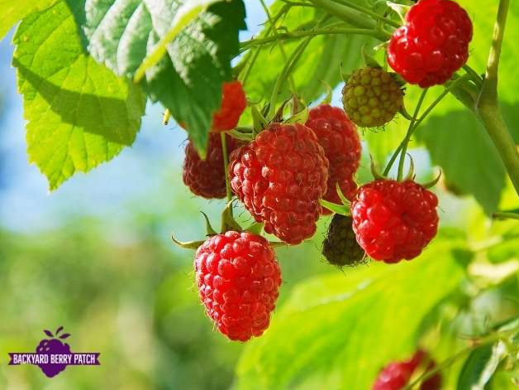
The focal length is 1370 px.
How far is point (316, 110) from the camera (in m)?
0.327
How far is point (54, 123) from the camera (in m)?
0.322
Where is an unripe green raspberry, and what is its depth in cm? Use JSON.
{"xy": [372, 97], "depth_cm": 29.7}
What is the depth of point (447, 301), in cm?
46.6
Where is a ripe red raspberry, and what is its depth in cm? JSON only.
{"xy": [282, 180], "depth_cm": 29.3}
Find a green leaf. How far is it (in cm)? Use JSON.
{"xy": [69, 98], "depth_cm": 31.5}
